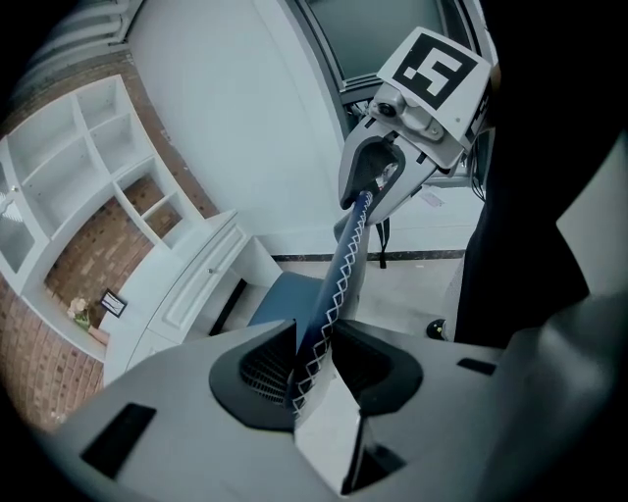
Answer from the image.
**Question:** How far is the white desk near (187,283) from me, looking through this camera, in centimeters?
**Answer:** 43.5 centimeters.

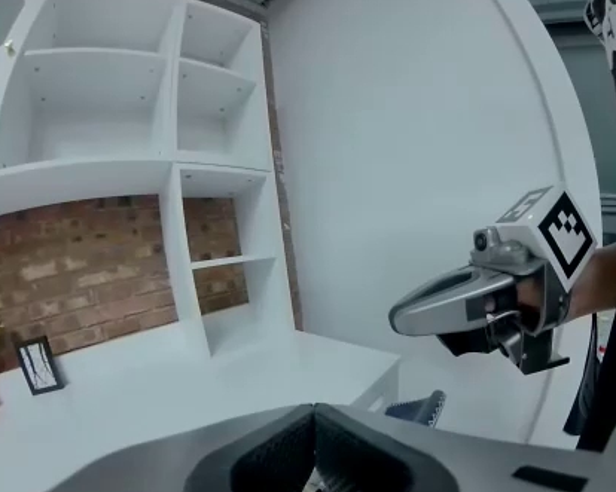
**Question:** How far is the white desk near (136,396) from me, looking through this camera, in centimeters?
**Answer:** 33.0 centimeters.

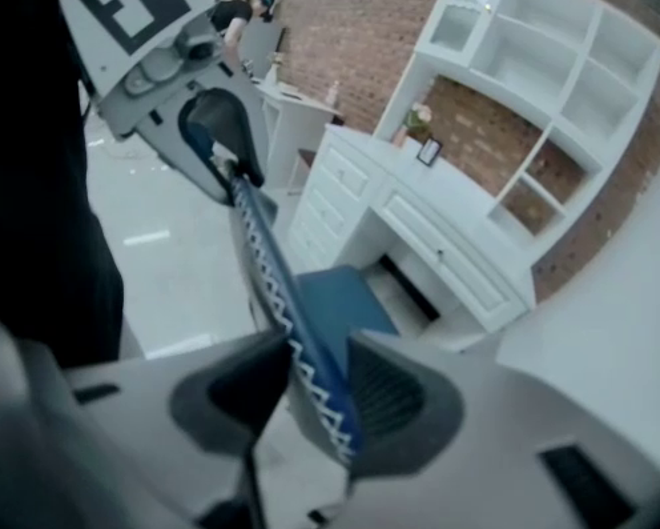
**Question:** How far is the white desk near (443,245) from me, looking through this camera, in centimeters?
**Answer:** 57.3 centimeters.

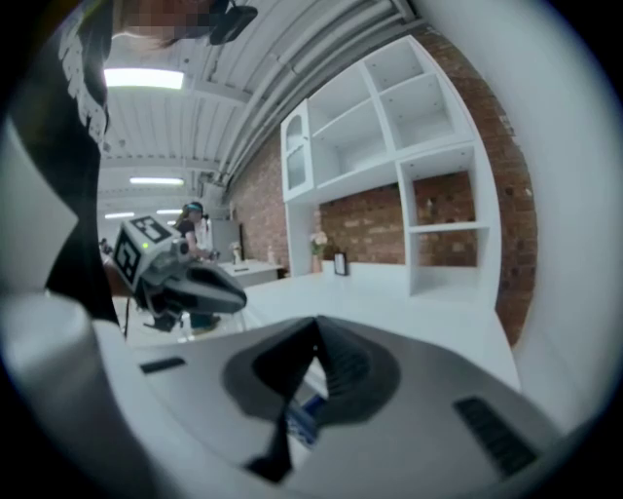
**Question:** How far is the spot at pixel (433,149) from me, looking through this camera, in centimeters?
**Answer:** 33.2 centimeters.

